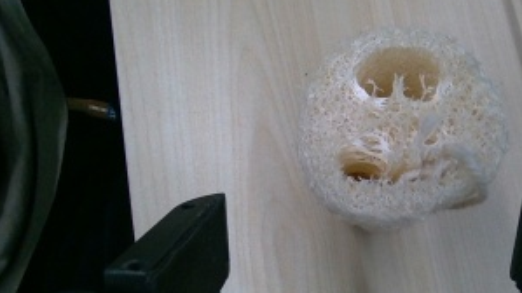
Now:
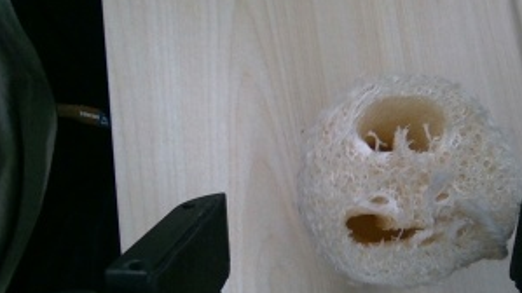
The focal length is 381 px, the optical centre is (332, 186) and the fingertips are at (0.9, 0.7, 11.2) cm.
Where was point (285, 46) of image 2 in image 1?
[282, 20]
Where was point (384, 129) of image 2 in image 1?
[382, 78]
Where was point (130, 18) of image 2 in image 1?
out of view
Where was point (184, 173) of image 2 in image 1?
[190, 144]
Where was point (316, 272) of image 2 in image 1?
[319, 232]
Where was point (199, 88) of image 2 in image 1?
[202, 63]
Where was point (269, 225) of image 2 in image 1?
[272, 189]
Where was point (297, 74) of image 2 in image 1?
[296, 46]
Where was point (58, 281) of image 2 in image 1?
[72, 266]
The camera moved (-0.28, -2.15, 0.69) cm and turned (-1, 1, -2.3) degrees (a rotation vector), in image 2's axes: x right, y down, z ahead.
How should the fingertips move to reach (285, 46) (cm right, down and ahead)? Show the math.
Same point in image 1: (282, 20)
Lens distortion: small
With the camera's turn undone = (282, 20) rotated by (1, -1, 2.3) degrees = (282, 10)
Parallax in y = 10 − 46 = -36 px
Pixels from centre = 10 − 186 = -176 px
Depth = (focal length × move down − pixels from centre × move ahead) ÷ parallax = (381 × (-2.15) − (-176) × 0.69) ÷ (-36) = (-819.15 − (-121.44)) ÷ (-36) = -697.71 ÷ (-36) = 19.4 cm
Right of the camera = (x − centre x) × depth ÷ focal length = (285 − 332) × 19.4 ÷ 381 = -2.4 cm
Down from the camera = (y − centre y) × depth ÷ focal length = (46 − 186) × 19.4 ÷ 381 = -7.1 cm
Offset = (right, down, depth) − fingertips = (-2.4, -7.1, 19.4) − (0.9, 0.7, 11.2) = (-3.3, -7.8, 8.2) cm
Between the fingers? no
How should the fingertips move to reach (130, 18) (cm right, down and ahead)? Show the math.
Same point in image 1: out of view, so can't triangulate
Estimated depth ≈ 19.4 cm
Right of the camera ≈ -10.4 cm
Down from the camera ≈ -8.7 cm
Offset = (right, down, depth) − fingertips = (-10.4, -8.7, 19.4) − (0.9, 0.7, 11.2) = (-11.3, -9.4, 8.2) cm
Between the fingers? no
